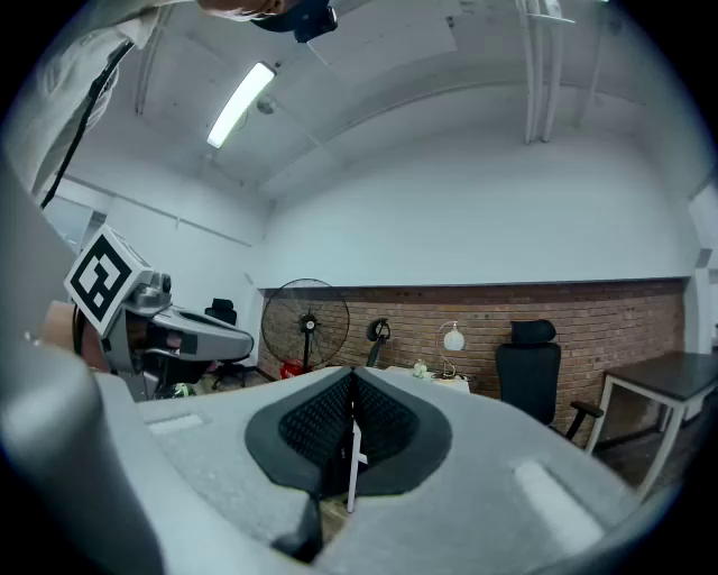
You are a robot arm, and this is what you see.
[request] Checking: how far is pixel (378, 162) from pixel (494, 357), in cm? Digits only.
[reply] 223
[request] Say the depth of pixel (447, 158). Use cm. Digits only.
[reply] 129
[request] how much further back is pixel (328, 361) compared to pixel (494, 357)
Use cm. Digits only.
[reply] 75
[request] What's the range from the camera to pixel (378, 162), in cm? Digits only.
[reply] 173
